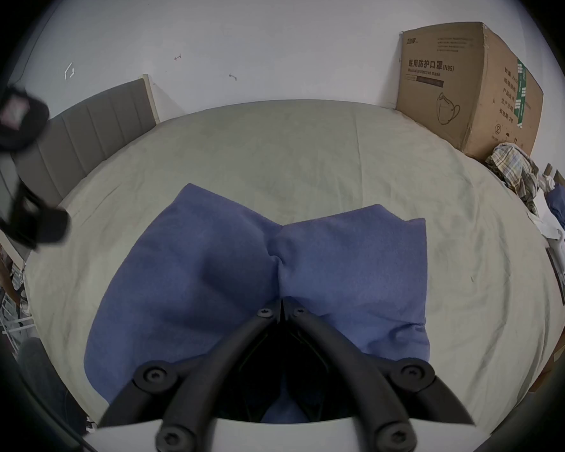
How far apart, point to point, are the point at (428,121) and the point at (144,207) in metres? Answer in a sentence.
The distance separating the point at (428,121) and the point at (144,207) is roughly 0.957 meters.
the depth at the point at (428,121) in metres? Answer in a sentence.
The z-distance from the camera to the point at (428,121) is 0.508 meters.
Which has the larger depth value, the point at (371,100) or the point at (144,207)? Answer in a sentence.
Of the point at (371,100) and the point at (144,207), the one farther from the camera is the point at (371,100).
